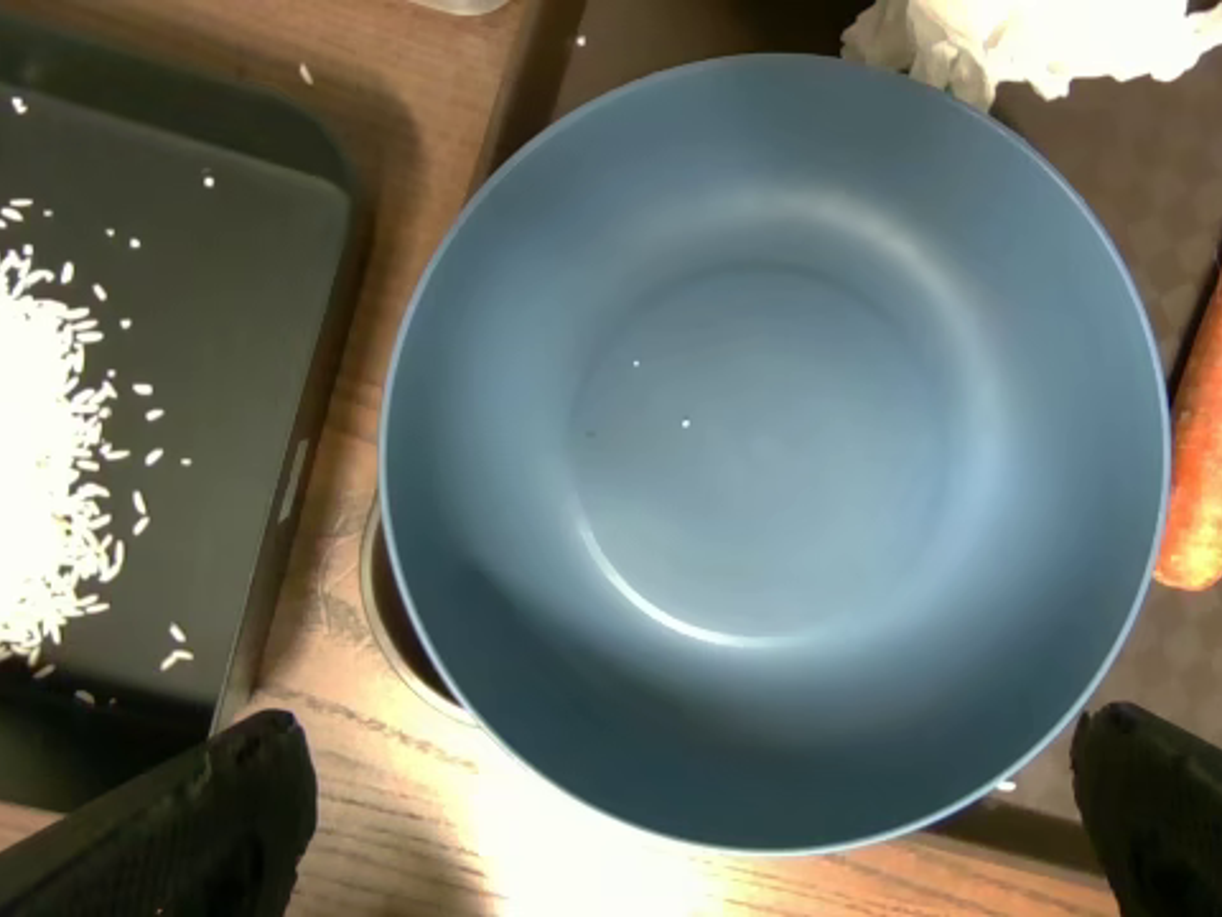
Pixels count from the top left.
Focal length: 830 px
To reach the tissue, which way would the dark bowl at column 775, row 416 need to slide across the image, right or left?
right
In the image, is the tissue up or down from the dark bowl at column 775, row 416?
up
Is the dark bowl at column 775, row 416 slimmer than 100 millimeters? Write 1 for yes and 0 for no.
0
